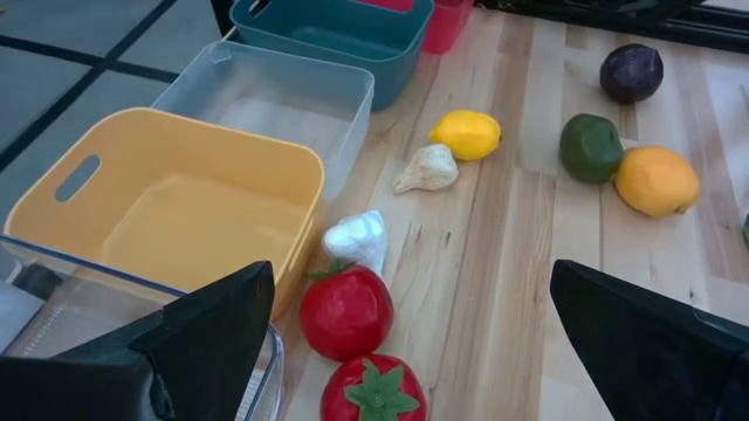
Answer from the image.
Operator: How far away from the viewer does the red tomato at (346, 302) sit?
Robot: 0.254 m
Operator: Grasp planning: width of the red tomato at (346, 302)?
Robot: 0.062 m
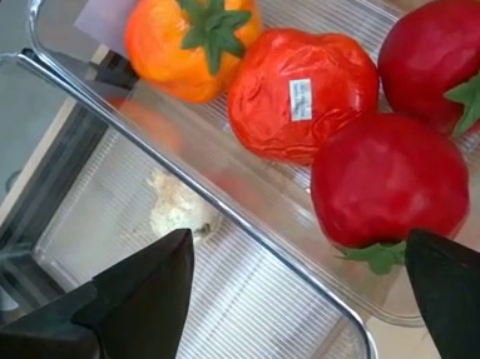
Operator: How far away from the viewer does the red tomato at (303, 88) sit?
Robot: 0.197 m
